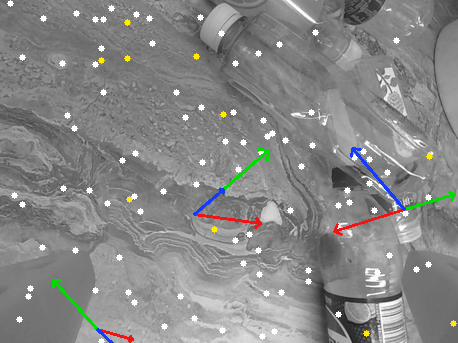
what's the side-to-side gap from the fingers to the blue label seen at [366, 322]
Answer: Right by 8.3 cm
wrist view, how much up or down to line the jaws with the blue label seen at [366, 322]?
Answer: Down by 12.9 cm
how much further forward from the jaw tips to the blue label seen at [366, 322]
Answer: 7.6 cm
